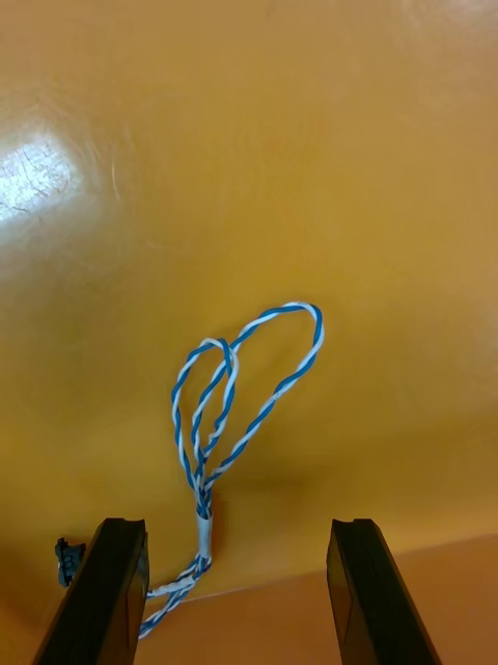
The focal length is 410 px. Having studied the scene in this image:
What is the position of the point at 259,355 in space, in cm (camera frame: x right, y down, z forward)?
(0.5, 0.6, 10.5)

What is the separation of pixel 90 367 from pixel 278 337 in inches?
2.04

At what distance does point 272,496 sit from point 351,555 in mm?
38

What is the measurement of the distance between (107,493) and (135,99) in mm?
114

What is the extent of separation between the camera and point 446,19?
7.2cm

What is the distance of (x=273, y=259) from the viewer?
0.09m

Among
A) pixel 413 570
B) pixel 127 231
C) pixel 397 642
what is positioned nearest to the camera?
pixel 397 642

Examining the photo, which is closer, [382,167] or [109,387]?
[382,167]

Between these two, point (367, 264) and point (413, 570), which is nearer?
point (367, 264)

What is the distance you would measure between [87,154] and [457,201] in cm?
7.9

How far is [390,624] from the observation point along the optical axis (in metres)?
0.08

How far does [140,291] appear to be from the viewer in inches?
3.96

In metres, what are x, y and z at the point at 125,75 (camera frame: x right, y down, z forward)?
(-0.023, -0.051, 0.080)

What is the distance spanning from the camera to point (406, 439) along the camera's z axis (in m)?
0.11

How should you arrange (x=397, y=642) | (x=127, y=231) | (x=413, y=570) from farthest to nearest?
1. (x=413, y=570)
2. (x=127, y=231)
3. (x=397, y=642)

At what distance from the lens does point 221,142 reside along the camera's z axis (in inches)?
3.31

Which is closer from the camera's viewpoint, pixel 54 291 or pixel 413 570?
pixel 54 291

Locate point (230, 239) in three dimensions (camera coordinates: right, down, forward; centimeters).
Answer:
(-0.2, -2.1, 9.3)

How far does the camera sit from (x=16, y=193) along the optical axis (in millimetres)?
93

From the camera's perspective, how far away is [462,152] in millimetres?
81

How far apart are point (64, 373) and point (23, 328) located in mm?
16

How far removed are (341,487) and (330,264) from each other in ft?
0.23

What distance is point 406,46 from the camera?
2.91 inches
